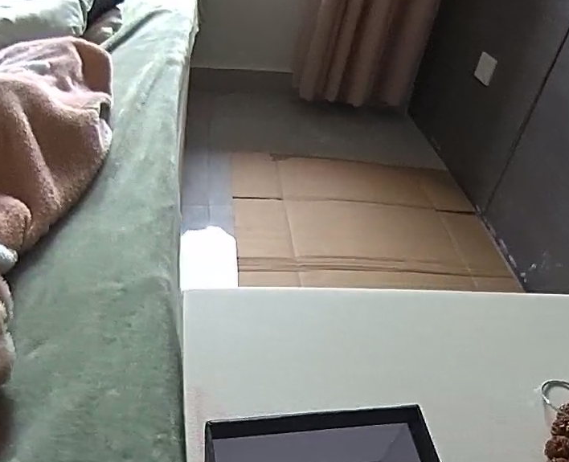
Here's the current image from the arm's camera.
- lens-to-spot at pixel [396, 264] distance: 109.6 cm
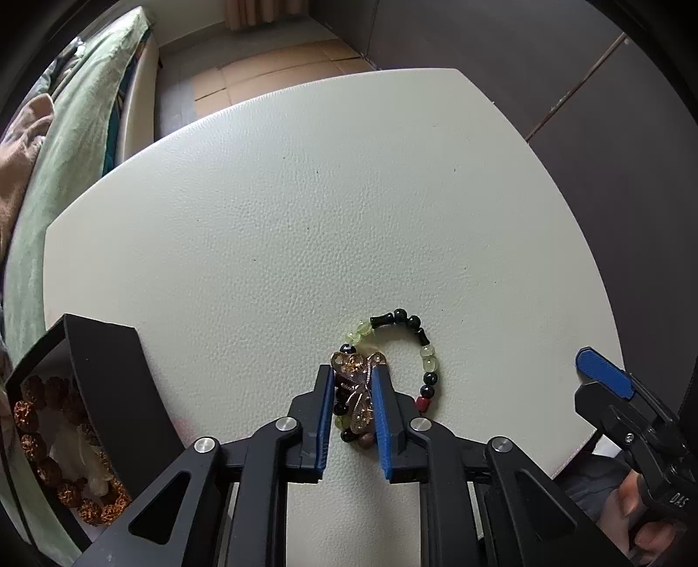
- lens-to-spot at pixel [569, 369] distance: 13.9 cm
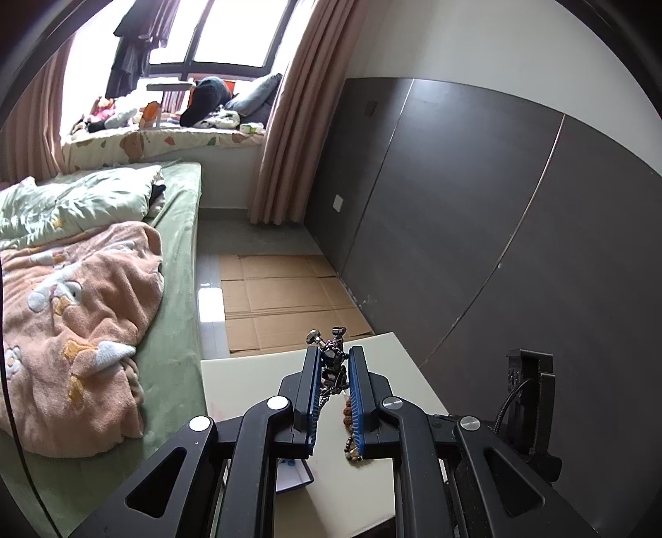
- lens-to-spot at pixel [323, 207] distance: 165.1 cm
